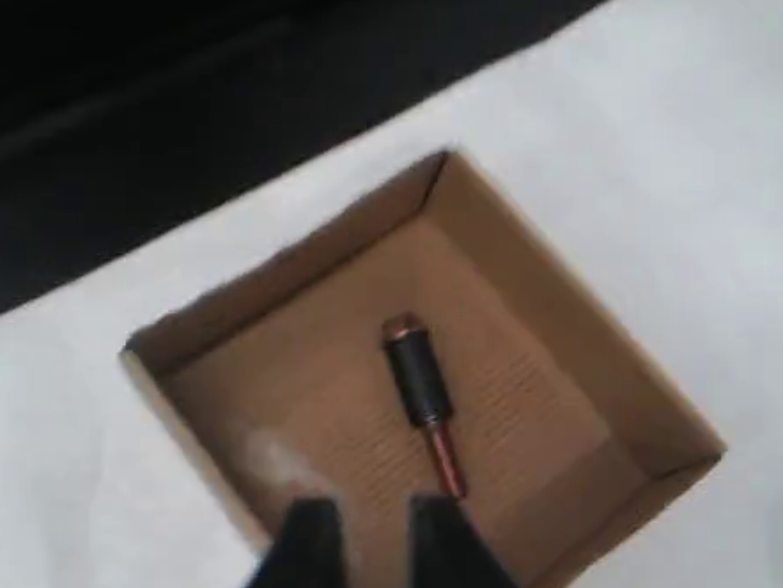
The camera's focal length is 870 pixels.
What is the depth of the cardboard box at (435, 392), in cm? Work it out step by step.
Physical size ≈ 16.6 cm
Edges: (248, 541), (577, 280)
Size in the image = √((577 − 248)² + (541 − 280)²) = 420 px
Distance = focal length × physical size ÷ size in the image = 870 × 16.6 ÷ 420 = 34.4 cm
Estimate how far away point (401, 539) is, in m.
0.356
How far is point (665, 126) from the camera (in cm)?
45.0
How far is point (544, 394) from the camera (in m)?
0.387
